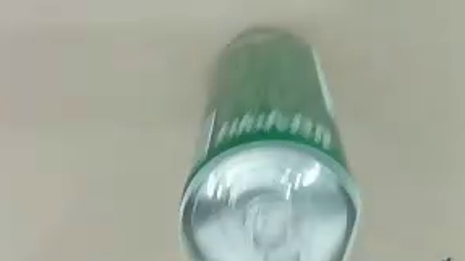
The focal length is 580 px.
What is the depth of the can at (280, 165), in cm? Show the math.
Actual span ≈ 4.4 cm
Edges: (202, 146), (353, 184)
Span in pixels = √((353 - 202)² + (184 - 146)²) = 156 px
Depth = focal length · actual span / span in pixels = 580 · 4.4 / 156 = 16.4 cm
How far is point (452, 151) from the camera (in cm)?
30.4
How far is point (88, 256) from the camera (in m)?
0.323
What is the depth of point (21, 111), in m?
0.284
